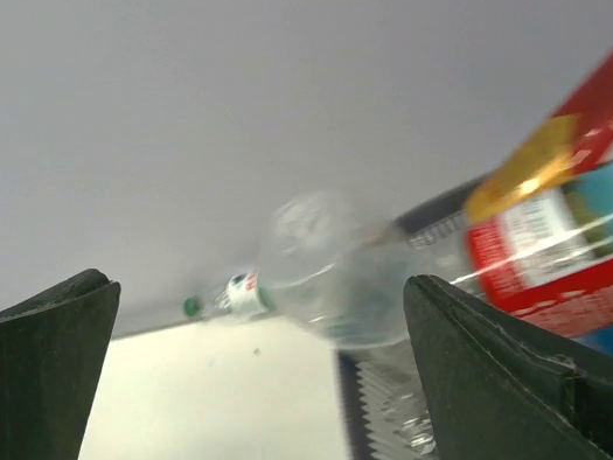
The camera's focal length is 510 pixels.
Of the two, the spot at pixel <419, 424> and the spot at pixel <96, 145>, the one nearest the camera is the spot at pixel <419, 424>.
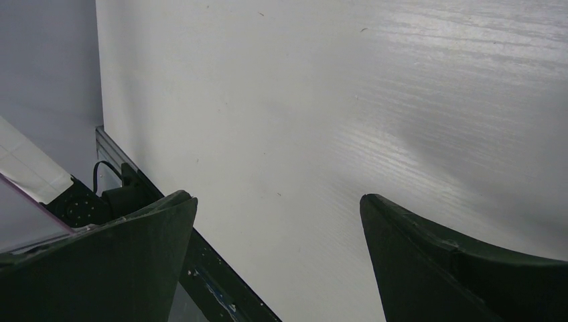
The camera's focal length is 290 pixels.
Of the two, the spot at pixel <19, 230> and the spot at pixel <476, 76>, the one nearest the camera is the spot at pixel <476, 76>.
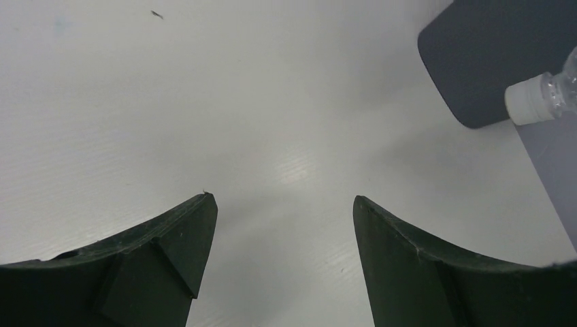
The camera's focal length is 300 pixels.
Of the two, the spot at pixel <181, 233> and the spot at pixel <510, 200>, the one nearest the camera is the spot at pixel <181, 233>.
